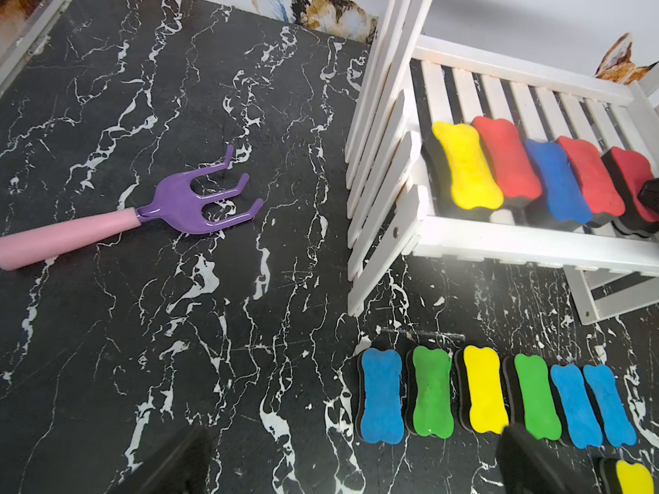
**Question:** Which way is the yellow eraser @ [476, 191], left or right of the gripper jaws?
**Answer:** right

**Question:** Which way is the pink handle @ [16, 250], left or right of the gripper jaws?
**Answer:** left

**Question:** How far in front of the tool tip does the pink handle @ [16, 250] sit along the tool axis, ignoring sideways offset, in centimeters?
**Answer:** 16.1 cm

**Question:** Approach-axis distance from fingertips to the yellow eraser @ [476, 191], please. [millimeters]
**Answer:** 134 mm

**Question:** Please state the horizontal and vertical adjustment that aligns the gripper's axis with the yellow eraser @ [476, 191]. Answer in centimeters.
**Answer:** right 7.8 cm; up 4.0 cm

